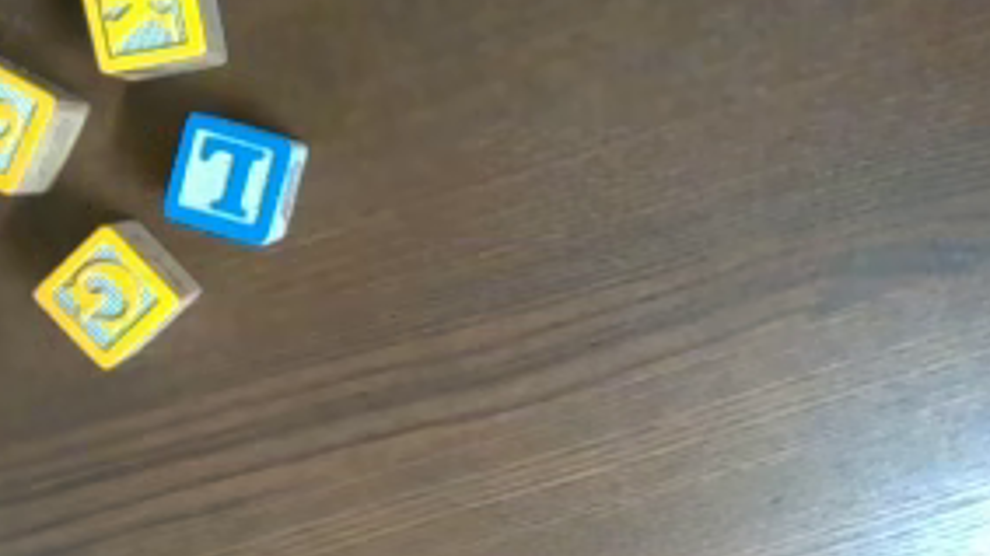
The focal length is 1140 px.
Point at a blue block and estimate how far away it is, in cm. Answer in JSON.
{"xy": [236, 183], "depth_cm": 31.4}
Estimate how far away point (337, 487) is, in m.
0.356
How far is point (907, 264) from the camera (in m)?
0.349
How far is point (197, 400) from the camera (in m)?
0.352
